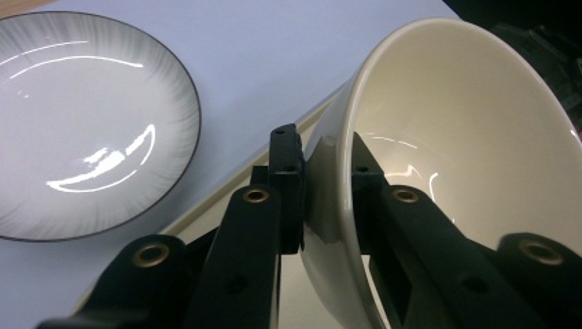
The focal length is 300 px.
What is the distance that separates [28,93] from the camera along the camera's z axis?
23.3cm

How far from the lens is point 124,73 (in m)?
0.256

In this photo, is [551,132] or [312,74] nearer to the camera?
[551,132]

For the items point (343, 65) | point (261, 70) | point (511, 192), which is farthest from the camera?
point (343, 65)

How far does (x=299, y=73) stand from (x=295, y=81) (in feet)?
0.041

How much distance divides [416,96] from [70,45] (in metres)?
0.271

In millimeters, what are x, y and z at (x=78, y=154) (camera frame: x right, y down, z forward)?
(-166, -8, 231)

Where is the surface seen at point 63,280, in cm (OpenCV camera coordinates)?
(-15.8, 8.1, 20.5)

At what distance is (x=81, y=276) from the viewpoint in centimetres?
20.9

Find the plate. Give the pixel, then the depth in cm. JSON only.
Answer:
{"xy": [84, 124], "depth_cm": 23.9}

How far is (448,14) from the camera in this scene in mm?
437

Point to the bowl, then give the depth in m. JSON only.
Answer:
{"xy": [455, 152], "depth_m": 0.143}

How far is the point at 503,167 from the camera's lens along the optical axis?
5.70 inches

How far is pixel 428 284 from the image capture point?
4.6cm

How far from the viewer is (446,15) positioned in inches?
17.13

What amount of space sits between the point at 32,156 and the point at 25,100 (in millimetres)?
47

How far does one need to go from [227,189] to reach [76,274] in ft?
0.396

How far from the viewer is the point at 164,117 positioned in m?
0.255

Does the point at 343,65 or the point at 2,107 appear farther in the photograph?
the point at 343,65
